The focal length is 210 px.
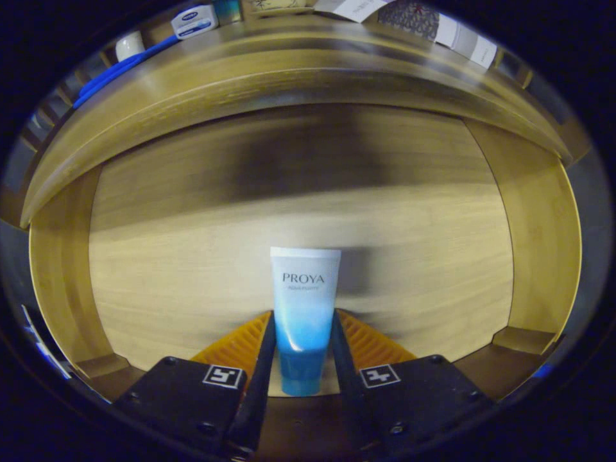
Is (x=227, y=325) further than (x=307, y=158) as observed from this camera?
No

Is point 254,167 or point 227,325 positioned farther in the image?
point 254,167

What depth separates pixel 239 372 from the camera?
0.203 feet

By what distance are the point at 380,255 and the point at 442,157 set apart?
128 millimetres

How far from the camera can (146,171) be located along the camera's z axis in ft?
0.485

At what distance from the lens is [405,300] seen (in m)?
0.128

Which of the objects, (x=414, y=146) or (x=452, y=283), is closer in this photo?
(x=452, y=283)

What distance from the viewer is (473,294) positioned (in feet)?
0.413

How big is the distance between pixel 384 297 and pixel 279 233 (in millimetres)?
88

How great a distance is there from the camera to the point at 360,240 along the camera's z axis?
0.136 m

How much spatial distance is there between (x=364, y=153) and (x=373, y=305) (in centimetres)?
13.2

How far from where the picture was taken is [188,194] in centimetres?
14.3

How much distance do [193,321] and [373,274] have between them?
138 millimetres

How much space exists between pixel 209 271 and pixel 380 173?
5.97 inches

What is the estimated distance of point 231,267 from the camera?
13.3cm

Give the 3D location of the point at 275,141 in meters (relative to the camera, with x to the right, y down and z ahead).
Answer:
(-0.026, -0.084, 0.152)

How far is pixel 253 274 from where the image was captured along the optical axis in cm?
13.2

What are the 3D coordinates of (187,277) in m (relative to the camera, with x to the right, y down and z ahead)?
(-0.089, 0.039, 0.130)

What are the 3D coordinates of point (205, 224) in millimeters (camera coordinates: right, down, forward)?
(-75, -5, 138)

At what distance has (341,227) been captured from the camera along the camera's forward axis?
13.8 centimetres

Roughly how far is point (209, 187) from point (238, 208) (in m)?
0.034
